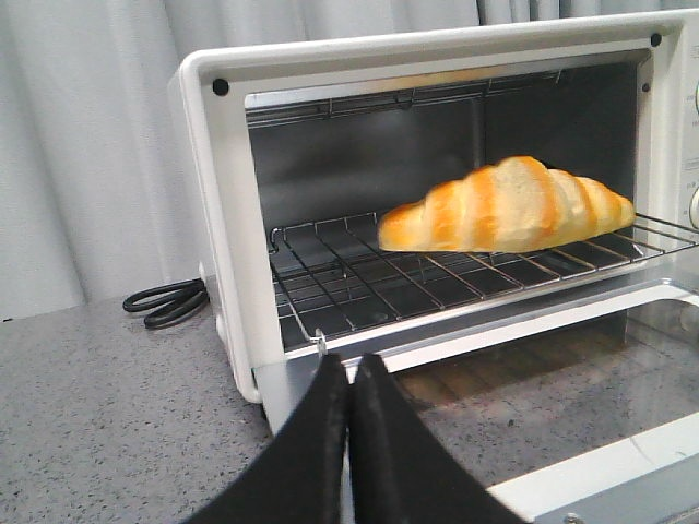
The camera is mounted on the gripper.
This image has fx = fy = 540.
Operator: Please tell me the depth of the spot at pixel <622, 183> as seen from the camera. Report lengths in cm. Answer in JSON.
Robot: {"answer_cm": 38.5}
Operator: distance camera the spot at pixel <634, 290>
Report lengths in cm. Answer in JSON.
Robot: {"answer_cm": 33.8}
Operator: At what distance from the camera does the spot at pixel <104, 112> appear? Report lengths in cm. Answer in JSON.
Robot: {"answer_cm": 53.1}
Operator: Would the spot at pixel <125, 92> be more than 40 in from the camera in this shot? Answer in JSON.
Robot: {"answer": false}
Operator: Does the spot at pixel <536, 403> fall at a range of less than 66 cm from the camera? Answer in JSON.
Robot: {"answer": true}
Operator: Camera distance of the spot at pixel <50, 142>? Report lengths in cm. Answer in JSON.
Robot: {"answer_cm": 52.6}
